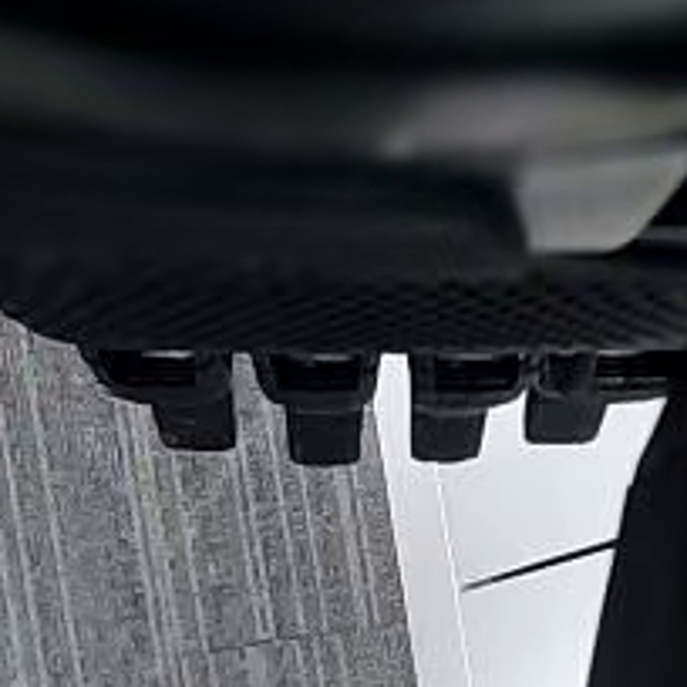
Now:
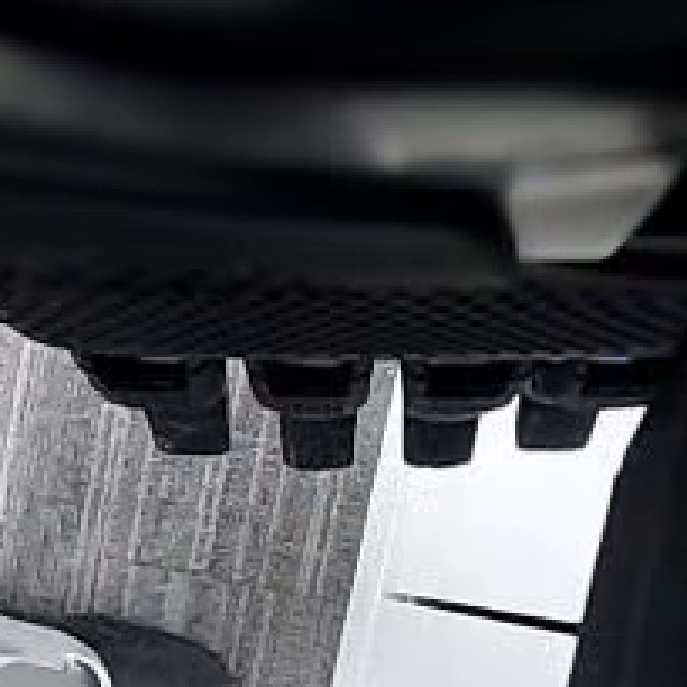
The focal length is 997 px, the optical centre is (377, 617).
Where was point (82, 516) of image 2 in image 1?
[150, 626]
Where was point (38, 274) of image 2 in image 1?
on the gripper
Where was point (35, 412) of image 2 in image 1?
[75, 546]
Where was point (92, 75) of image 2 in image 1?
on the gripper
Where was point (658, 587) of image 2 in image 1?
on the gripper
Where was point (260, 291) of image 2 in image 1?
on the gripper
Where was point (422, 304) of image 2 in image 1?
on the gripper
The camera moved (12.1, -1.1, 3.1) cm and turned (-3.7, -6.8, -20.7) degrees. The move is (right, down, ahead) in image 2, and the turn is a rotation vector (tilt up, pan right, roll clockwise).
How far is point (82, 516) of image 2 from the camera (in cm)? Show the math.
In image 1: (150, 626)
Lens distortion: small
With the camera's turn undone = (150, 626) rotated by (3.7, 6.8, 20.7) degrees = (291, 505)
Disparity in x = 291 − 82 = 209 px
Pixels from centre = 291 − 377 = -86 px
Depth = (focal length × move right − pixels from centre × move ahead) ÷ disparity = (997 × 12.1 − (-86) × 3.1) ÷ 209 = (12063.7 − (-266.6)) ÷ 209 = 12330.3 ÷ 209 = 59.0 cm
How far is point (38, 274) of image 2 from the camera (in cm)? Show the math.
In image 1: it moves with the camera, so can't triangulate
Depth by eye ≈ 6.7 cm
